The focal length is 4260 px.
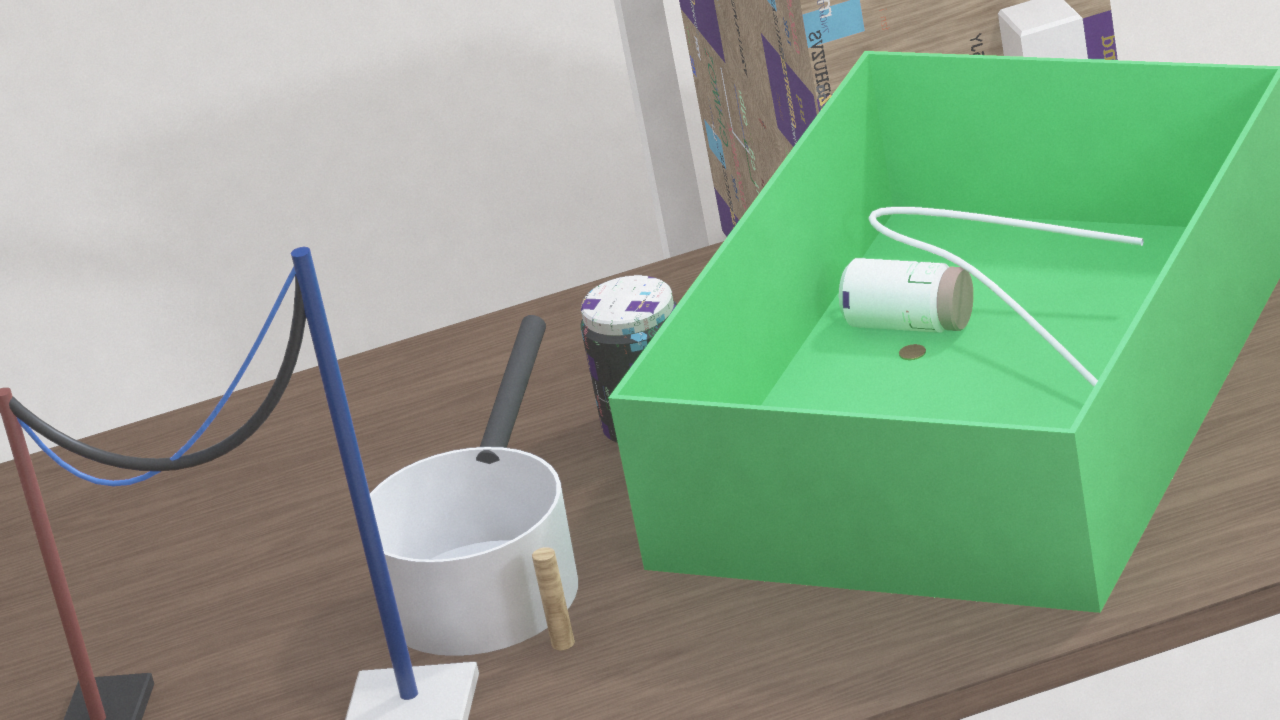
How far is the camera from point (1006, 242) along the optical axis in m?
3.91

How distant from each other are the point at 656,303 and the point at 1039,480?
1.534ft

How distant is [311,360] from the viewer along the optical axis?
17.806 feet

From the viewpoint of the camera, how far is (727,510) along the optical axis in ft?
11.41

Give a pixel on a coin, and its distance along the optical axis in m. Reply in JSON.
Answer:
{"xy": [912, 352], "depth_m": 3.767}

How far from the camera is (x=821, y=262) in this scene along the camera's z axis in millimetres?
3843

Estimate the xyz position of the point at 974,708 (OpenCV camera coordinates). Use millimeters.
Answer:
(262, 273, 3341)

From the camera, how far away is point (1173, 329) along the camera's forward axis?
11.507 feet

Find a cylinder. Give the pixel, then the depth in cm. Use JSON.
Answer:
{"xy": [553, 598], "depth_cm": 344.3}

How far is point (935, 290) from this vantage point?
12.323ft

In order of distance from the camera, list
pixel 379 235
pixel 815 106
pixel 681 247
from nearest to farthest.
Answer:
pixel 815 106 < pixel 681 247 < pixel 379 235

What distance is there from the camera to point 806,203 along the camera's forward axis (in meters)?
3.80

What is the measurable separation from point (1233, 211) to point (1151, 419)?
0.26m

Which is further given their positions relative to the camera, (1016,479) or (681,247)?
(681,247)

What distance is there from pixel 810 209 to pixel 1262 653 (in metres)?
0.99

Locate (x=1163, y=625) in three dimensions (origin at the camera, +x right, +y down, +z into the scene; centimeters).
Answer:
(41.3, 21.0, 336.0)

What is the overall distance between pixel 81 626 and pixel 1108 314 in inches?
37.03

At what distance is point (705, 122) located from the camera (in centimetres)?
542.2

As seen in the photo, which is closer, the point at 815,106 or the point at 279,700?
the point at 279,700
